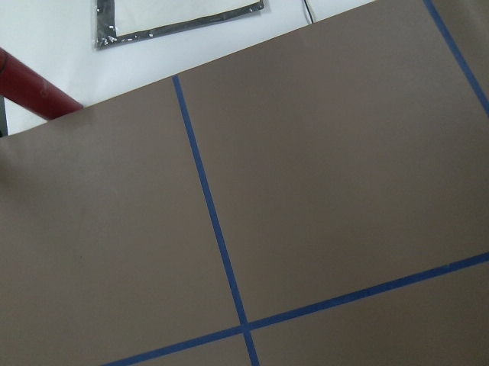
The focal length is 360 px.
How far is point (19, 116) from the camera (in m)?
0.659
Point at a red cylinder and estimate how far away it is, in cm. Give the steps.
Location: (30, 91)
Edge pixels: (21, 106), (41, 77)
Size in the image = sqrt((41 - 21)^2 + (106 - 77)^2) = 35 px
Actual size ≈ 5.5 cm
Distance = focal length * actual size / size in the image = 360 * 5.5 / 35 = 56.6 cm
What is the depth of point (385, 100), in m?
0.501
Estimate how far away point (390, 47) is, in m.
0.517
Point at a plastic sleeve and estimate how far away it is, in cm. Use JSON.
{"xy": [176, 18], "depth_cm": 69.3}
